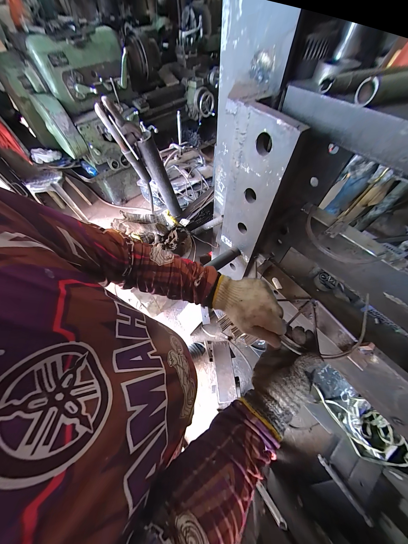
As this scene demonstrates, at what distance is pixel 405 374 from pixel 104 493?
49.4 centimetres

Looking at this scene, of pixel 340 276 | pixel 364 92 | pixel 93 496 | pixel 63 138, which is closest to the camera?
pixel 93 496

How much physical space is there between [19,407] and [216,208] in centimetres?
62.0

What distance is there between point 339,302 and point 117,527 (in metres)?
1.67

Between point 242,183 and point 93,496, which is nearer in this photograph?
point 93,496

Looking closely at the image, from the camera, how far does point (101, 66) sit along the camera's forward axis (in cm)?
137.8

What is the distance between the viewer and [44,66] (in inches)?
48.02

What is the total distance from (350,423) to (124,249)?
101.4 cm

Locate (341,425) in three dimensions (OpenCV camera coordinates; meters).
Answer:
(0.555, 0.620, 0.696)

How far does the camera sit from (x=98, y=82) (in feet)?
4.27

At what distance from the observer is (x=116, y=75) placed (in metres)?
1.36

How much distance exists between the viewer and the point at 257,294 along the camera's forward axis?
303 mm

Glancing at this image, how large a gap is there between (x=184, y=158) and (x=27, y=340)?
1.01 meters

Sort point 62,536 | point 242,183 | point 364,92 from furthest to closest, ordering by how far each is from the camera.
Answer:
1. point 242,183
2. point 364,92
3. point 62,536

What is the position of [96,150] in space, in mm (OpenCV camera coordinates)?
(-942, -1058, 1503)

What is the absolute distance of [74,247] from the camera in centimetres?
22.6

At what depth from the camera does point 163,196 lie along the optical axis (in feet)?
2.04

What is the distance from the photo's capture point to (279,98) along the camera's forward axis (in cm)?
29.5

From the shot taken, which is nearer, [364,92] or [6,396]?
[6,396]

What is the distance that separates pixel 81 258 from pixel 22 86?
207.9 cm

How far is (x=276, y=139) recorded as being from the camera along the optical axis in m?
0.25

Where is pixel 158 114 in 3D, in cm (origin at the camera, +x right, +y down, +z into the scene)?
(-44.6, -155.1, 169.3)

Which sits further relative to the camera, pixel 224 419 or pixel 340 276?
pixel 340 276
